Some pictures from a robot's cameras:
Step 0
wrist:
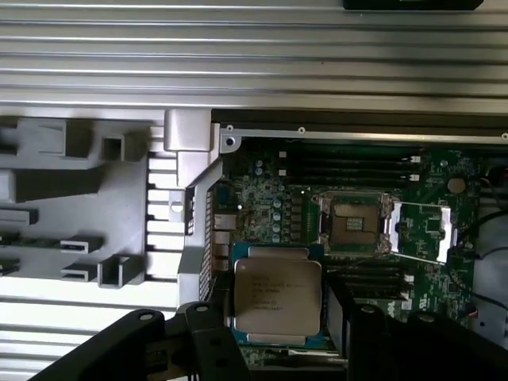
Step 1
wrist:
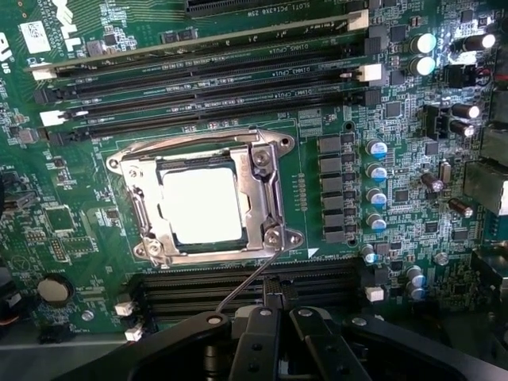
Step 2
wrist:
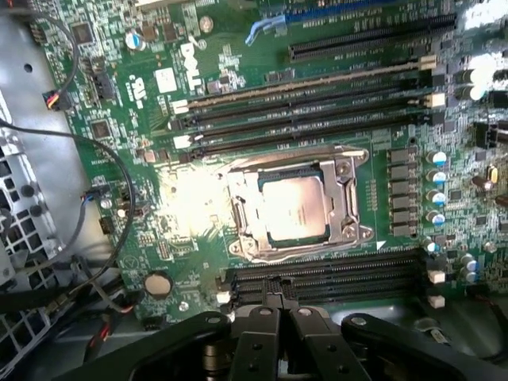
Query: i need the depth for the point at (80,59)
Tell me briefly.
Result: Roughly 19.7 cm.
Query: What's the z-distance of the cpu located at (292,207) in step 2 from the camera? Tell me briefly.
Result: The cpu located at (292,207) in step 2 sits about 21.0 cm away.
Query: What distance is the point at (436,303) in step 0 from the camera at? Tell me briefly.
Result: 36.9 cm from the camera.
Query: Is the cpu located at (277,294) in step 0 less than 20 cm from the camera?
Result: yes
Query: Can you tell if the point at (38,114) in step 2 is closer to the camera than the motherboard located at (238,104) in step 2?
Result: no
